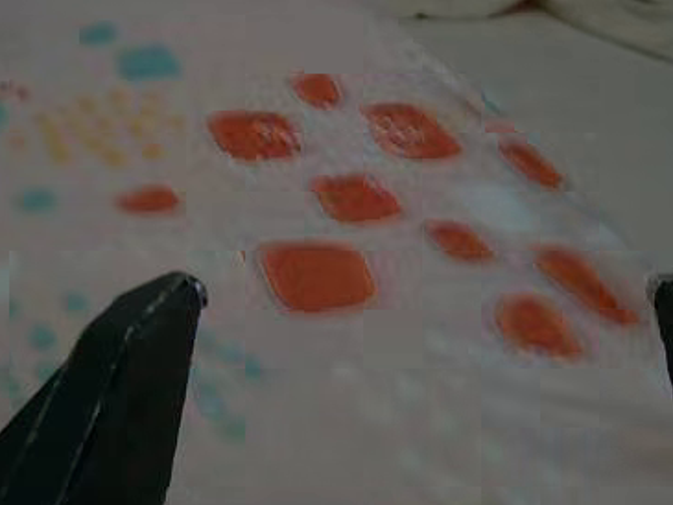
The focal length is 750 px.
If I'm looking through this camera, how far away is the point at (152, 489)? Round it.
~0.09m
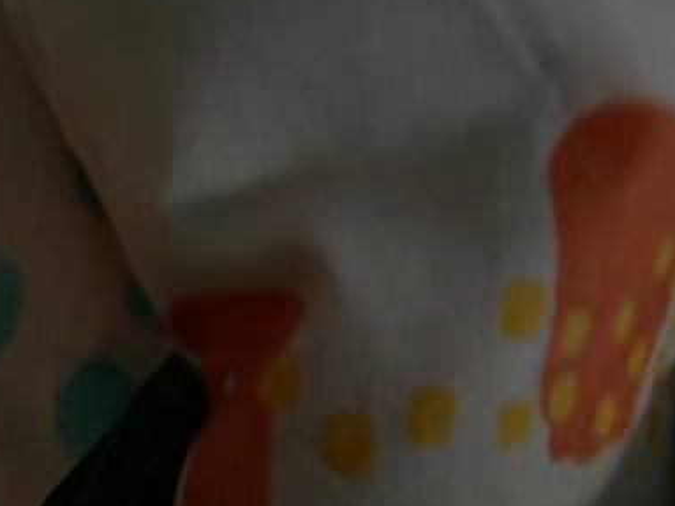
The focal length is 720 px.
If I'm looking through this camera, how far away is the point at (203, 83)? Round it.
~0.07m
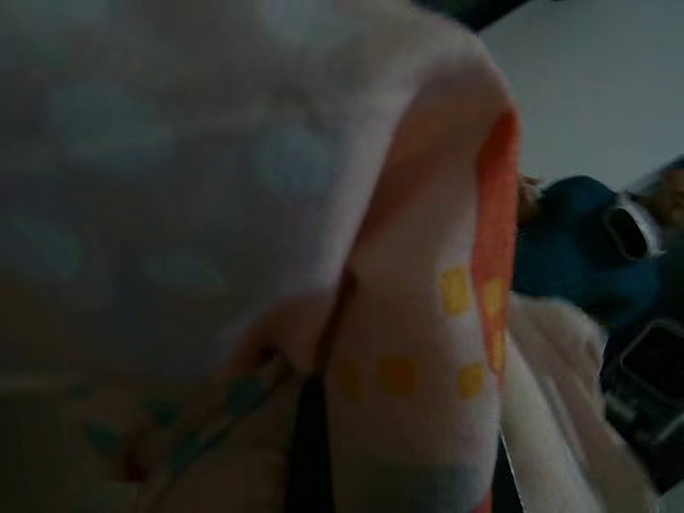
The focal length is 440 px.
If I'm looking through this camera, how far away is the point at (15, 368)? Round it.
~0.11m
